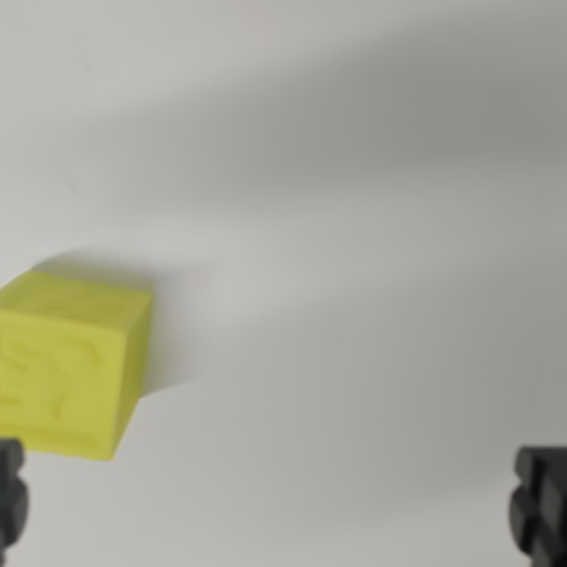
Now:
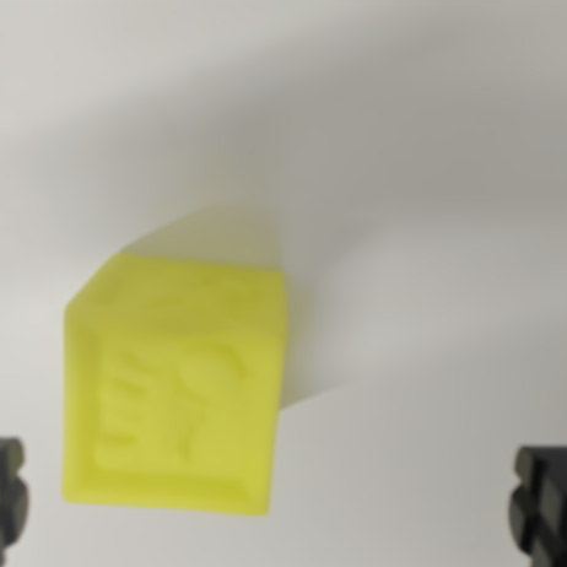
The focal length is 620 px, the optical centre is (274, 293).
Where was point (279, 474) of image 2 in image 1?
[145, 443]
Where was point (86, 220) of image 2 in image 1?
[6, 244]
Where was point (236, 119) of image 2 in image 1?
[119, 181]
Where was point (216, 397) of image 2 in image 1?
[78, 375]
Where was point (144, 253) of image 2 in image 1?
[48, 271]
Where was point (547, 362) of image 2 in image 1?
[343, 370]
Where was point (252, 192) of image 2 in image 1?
[129, 232]
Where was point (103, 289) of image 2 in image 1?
[8, 296]
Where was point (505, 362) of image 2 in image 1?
[312, 368]
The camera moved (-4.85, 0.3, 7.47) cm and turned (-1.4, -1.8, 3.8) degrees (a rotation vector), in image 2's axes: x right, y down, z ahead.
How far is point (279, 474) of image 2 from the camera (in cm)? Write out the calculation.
Same point in image 1: (145, 443)
Lens distortion: small
Without the rotation = (145, 443) rotated by (1.4, 1.8, -3.8) degrees = (175, 434)
Disparity in x = 175 - 279 = -104 px
Pixels from centre = 175 - 274 = -99 px
Depth = (focal length × move right - pixels from centre × move ahead) / disparity = (620 × (-4.85) - (-99) × 7.47) / (-104) = (-3007 - (-739.53)) / (-104) = -2267.47 / (-104) = 21.8 cm
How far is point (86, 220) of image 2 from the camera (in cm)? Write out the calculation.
Same point in image 1: (6, 244)
Lens distortion: small
Without the rotation = (6, 244) rotated by (1.4, 1.8, -3.8) degrees = (25, 247)
Disparity in x = 25 - 86 = -61 px
Pixels from centre = 25 - 274 = -249 px
Depth = (focal length × move right - pixels from centre × move ahead) / disparity = (620 × (-4.85) - (-249) × 7.47) / (-61) = (-3007 - (-1860.03)) / (-61) = -1146.97 / (-61) = 18.8 cm
